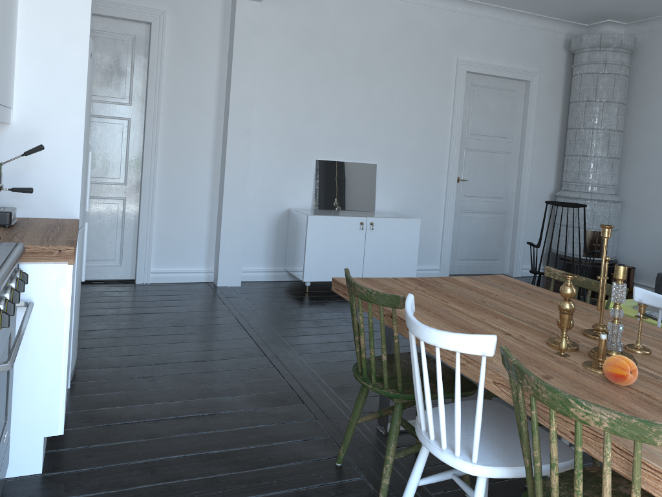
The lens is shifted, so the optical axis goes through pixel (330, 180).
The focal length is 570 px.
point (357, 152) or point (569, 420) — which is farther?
point (357, 152)

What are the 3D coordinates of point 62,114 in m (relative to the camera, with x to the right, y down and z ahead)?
(-1.33, -0.33, 2.83)

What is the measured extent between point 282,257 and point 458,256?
2174mm

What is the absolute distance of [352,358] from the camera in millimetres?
3670

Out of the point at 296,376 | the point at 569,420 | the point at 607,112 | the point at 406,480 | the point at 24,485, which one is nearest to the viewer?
the point at 569,420

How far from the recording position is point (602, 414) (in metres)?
1.18

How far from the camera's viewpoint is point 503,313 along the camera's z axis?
2304mm

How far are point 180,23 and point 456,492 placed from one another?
4.37m

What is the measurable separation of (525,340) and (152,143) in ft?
13.1

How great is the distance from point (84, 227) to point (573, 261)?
4.33 m

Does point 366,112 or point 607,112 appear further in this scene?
point 607,112

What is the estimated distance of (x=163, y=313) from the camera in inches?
171

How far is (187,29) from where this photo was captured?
17.1 ft

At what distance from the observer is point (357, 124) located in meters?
5.94

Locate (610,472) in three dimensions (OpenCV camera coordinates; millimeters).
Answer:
(590, 615, 1200)

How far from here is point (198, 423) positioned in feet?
8.74

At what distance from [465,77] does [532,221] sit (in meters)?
1.98

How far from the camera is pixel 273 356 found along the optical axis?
3.60 meters

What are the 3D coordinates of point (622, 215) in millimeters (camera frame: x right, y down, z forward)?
(3454, 417, 6737)

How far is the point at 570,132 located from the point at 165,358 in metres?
5.32

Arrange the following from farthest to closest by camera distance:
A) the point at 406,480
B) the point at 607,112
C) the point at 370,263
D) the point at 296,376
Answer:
the point at 607,112, the point at 370,263, the point at 296,376, the point at 406,480

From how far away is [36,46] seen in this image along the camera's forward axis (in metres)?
2.76

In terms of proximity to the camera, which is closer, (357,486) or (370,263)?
(357,486)
